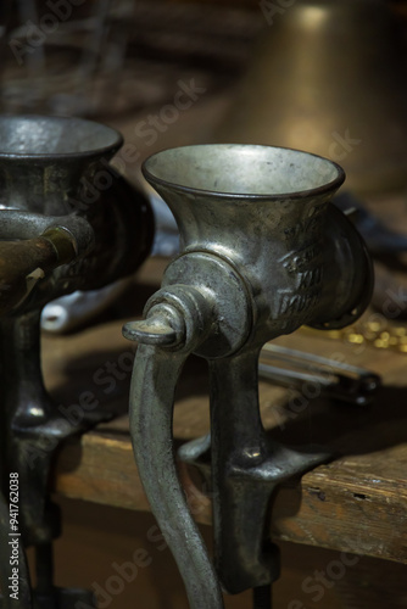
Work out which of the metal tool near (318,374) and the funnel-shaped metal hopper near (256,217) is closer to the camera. The funnel-shaped metal hopper sits closer.
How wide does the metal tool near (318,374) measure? Maybe 0.021 m.
